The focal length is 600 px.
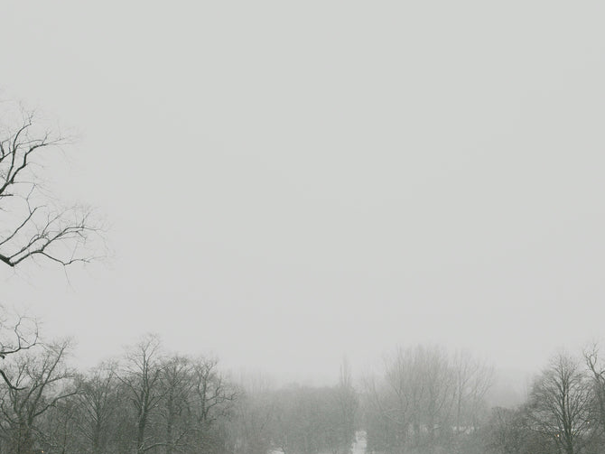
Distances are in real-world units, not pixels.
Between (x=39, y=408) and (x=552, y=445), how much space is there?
5211 cm

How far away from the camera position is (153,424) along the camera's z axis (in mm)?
65902

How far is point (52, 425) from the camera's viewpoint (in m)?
80.9

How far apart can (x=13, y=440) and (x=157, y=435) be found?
24481 mm

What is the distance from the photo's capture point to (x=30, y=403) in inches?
2442

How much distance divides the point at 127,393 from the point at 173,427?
632 centimetres

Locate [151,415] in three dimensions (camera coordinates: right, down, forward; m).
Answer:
(-15.83, 19.98, 67.80)

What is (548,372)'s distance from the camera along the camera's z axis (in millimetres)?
68162

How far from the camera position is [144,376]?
5875 centimetres

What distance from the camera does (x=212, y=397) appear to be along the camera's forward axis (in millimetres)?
72259

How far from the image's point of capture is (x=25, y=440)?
47479 millimetres

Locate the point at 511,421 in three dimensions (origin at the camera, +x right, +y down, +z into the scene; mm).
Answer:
(27874, 25653, 79083)

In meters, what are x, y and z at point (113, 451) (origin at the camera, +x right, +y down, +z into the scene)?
(-20.26, 24.30, 69.88)

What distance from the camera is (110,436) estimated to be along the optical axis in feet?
228

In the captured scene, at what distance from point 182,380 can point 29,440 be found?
65.8 feet

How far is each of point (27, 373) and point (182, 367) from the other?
18858mm

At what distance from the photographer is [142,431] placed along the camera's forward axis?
59.5 m

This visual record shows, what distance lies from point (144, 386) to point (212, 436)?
636 inches
